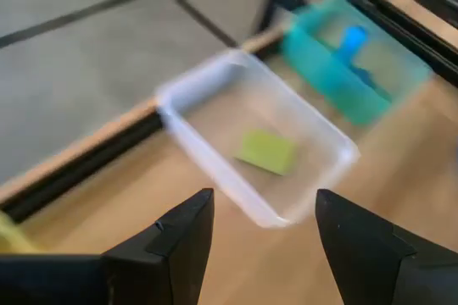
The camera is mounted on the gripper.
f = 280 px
With left and right reversed by mistake, which of the blue block located at (350, 42) or the yellow-green block located at (266, 152) would be picked as 'the one on the right'?

the yellow-green block

If you push the blue block located at (350, 42) sideways from its right side, as seen from the camera, does it move away from the gripper or toward the gripper?

toward the gripper

